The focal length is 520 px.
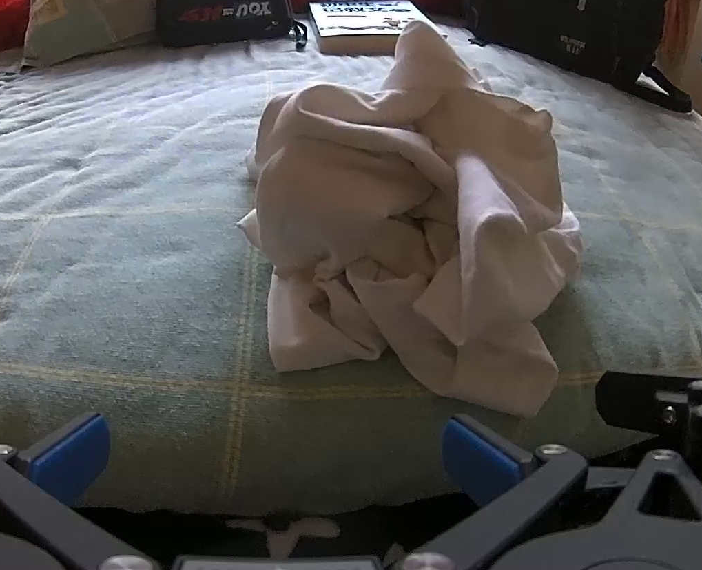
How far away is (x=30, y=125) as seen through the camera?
0.47 meters

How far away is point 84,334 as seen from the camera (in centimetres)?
25.8

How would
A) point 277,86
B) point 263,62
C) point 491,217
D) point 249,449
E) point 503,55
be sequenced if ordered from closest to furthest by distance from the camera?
point 491,217 → point 249,449 → point 277,86 → point 263,62 → point 503,55

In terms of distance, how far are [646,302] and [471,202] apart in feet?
0.67

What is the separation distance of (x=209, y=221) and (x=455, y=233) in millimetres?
168

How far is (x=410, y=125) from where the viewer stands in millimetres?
284

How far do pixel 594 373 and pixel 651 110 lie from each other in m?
0.59

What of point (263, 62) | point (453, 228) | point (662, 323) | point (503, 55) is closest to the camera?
point (453, 228)

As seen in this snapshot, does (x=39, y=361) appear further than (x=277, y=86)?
No

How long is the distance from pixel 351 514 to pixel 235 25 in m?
0.70

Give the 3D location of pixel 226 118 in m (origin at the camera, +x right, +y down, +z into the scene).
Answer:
(-0.118, -0.164, 0.475)

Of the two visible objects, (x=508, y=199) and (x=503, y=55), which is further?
(x=503, y=55)

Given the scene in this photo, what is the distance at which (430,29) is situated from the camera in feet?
0.89

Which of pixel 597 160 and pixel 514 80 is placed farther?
pixel 514 80

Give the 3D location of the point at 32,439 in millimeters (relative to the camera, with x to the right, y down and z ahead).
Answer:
(-160, 79, 216)

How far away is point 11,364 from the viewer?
236 mm

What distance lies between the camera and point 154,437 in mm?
231

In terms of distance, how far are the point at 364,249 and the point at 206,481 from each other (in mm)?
139

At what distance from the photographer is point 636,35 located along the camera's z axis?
696 mm

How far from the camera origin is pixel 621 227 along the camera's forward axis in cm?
38.9

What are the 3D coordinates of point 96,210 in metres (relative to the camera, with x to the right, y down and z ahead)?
(-0.188, -0.057, 0.348)

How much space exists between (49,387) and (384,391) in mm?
177

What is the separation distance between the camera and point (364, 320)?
0.27 meters
